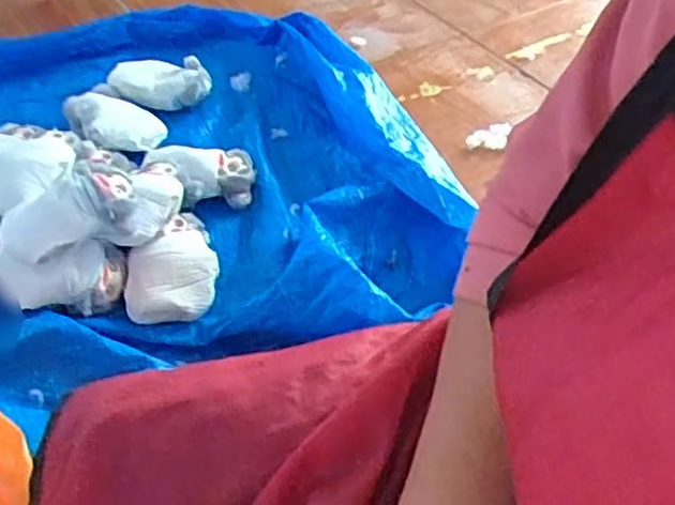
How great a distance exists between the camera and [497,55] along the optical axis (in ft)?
4.836

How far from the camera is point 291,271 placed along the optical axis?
875 millimetres

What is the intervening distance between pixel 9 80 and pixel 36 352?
0.589m

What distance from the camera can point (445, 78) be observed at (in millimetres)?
1389

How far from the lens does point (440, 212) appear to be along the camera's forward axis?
3.329 feet

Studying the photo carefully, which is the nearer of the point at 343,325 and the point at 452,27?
the point at 343,325

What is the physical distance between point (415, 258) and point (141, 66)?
577 mm

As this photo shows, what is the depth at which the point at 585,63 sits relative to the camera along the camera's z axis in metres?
0.282

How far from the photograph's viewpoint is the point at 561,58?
4.722 feet

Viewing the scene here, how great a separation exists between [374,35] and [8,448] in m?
1.159

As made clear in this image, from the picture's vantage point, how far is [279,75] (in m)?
1.281

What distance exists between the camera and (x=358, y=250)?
1.023m

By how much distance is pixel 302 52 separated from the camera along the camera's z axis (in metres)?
1.258

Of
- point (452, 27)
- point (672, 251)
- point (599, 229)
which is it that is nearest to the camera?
point (672, 251)

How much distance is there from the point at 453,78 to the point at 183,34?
1.736 ft

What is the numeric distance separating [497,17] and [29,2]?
1.011m

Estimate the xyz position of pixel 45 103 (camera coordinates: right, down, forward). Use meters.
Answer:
(-0.510, -0.261, 1.219)

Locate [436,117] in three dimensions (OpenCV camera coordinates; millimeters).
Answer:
(185, -254, 1306)

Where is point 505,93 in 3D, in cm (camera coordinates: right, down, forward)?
(33.0, -31.4, 137.6)

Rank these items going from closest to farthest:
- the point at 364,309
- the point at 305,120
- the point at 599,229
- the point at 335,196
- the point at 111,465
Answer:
the point at 599,229 < the point at 111,465 < the point at 364,309 < the point at 335,196 < the point at 305,120

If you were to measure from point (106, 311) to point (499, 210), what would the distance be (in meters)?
0.688

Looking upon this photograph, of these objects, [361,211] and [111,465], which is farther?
[361,211]
